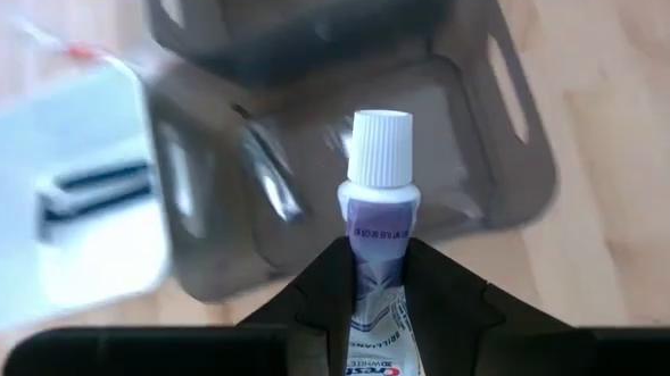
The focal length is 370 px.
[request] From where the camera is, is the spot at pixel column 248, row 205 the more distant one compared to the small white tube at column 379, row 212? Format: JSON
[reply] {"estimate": true}
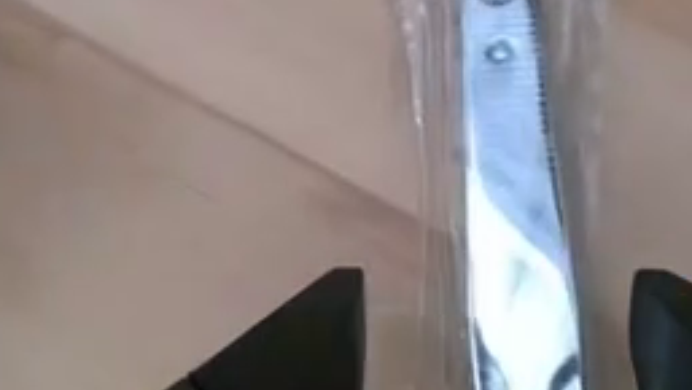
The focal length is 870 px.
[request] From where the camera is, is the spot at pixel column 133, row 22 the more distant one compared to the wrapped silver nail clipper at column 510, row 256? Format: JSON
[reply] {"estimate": true}
